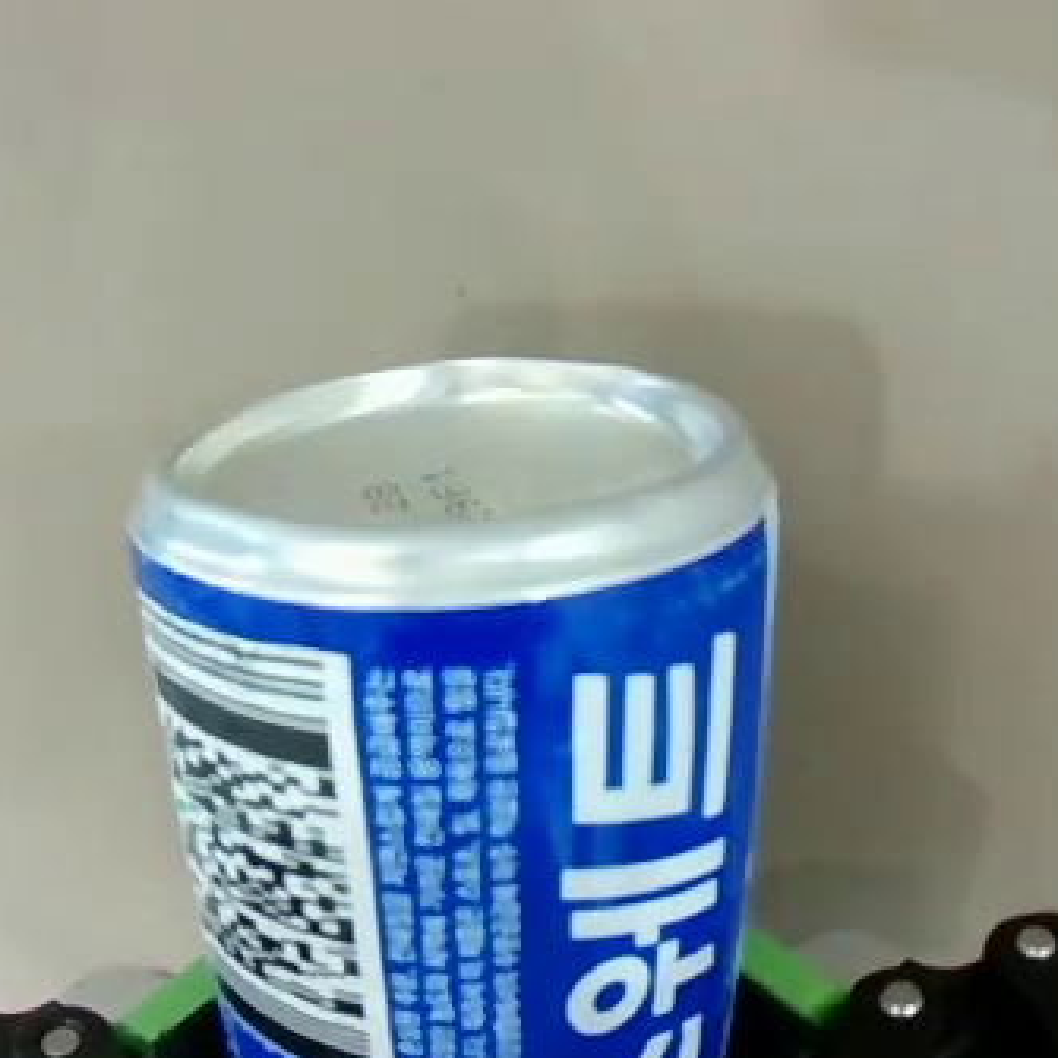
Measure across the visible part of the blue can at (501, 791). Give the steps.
True size ≈ 4.6 cm
Opposite edges: (172, 791), (759, 791)
Size in pixels = 759 - 172 = 587 px
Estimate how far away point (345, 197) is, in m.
0.139
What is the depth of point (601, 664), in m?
0.072
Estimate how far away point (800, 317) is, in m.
0.117
